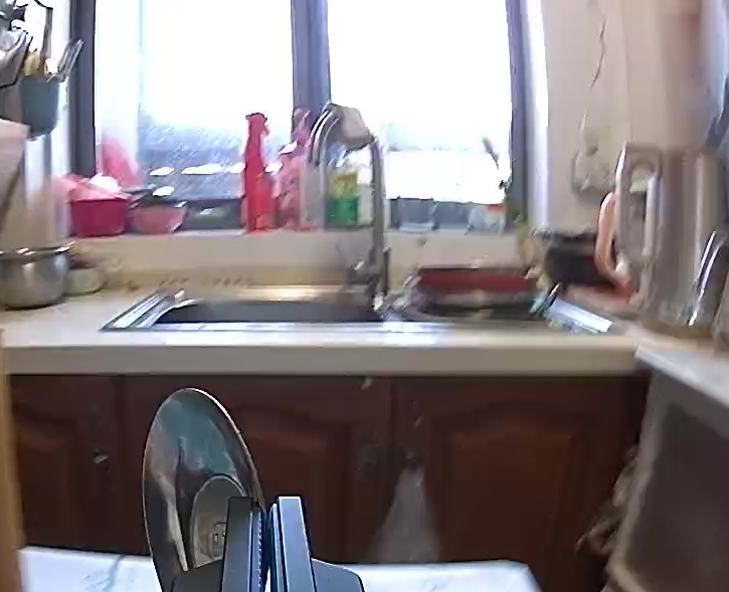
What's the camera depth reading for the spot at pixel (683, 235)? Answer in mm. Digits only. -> 904
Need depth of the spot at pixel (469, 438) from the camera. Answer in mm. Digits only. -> 859
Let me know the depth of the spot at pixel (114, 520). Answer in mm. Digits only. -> 803
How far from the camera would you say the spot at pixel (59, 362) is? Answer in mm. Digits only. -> 759
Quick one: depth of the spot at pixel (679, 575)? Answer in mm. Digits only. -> 686
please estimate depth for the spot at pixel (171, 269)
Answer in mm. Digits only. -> 1321
